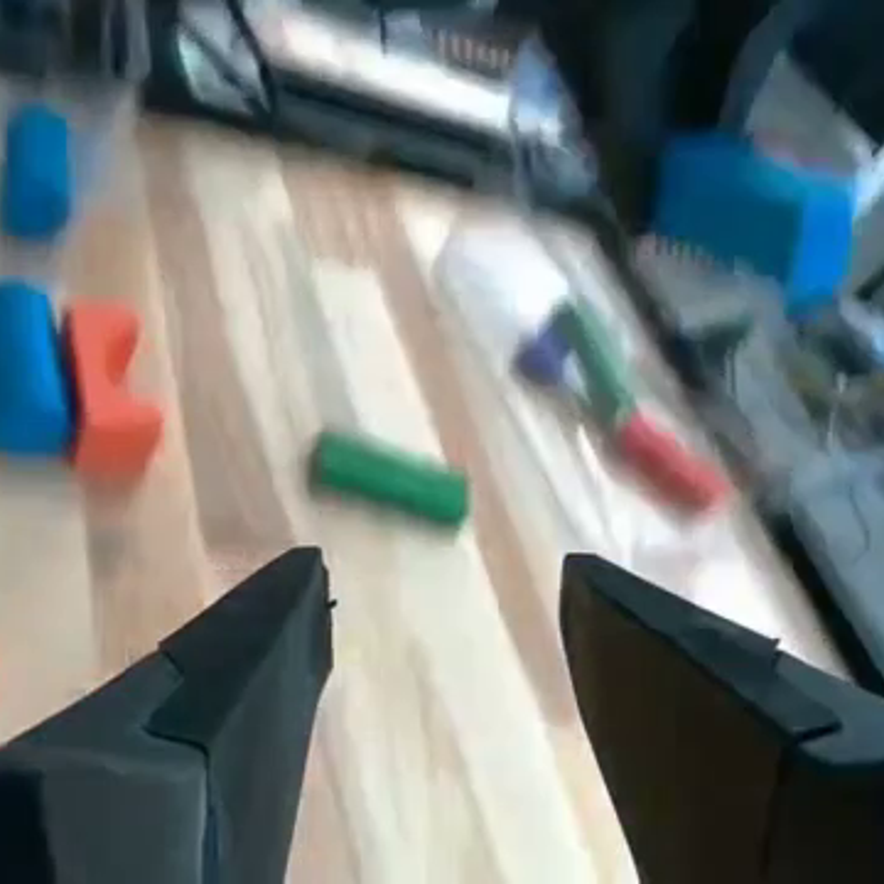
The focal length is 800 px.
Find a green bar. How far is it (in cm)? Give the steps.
Position in the image: (364, 467)
Edges: (314, 453), (466, 499)
Apparent size = √((466 - 314)² + (499 - 453)²) = 159 px
Actual size ≈ 7.4 cm
Distance from the camera = focal length · actual size / apparent size = 800 · 7.4 / 159 = 37.2 cm
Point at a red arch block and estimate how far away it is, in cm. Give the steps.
Position in the image: (119, 418)
Edges: (107, 303), (121, 479)
Apparent size = √((121 - 107)² + (479 - 303)²) = 177 px
Actual size ≈ 7.0 cm
Distance from the camera = focal length · actual size / apparent size = 800 · 7.0 / 177 = 31.6 cm
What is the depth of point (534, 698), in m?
0.335
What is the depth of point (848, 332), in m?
2.869
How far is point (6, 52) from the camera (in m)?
0.413
